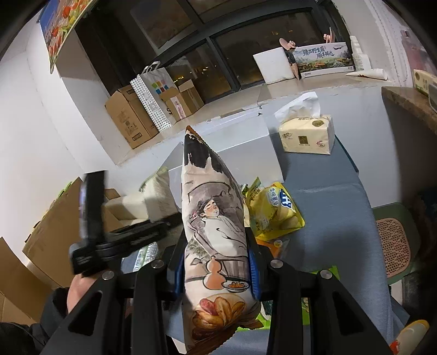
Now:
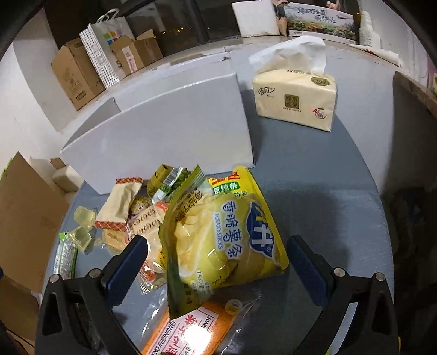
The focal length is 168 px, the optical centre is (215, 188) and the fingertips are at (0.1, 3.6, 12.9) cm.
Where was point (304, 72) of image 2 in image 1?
[308, 117]
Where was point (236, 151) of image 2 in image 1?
[273, 174]
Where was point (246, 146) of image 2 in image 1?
[278, 172]
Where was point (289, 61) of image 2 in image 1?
[298, 113]
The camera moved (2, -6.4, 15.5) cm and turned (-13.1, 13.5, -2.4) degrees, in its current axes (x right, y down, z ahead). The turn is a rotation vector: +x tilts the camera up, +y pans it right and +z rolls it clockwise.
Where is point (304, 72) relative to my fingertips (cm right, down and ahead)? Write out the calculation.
Same point in image 1: (308, 117)
Lens distortion: noticeable, but triangulation still works here
With the camera's turn undone = (308, 117) rotated by (13.1, -13.5, 2.4) degrees = (273, 80)
Parallax in x = 273 − 304 = -31 px
Pixels from centre = 273 − 215 = 58 px
Depth = (focal length × move right − pixels from centre × move ahead) / parallax = (168 × 2 − 58 × 15.5) / (-31) = (336 − 899) / (-31) = -563 / (-31) = 18.2 cm
Right of the camera ≈ 13.4 cm
Down from the camera ≈ -17.7 cm
Offset = (right, down, depth) − fingertips = (13.4, -17.7, 18.2) − (0.1, 3.6, 12.9) = (13.3, -21.3, 5.3) cm
Between the fingers? no
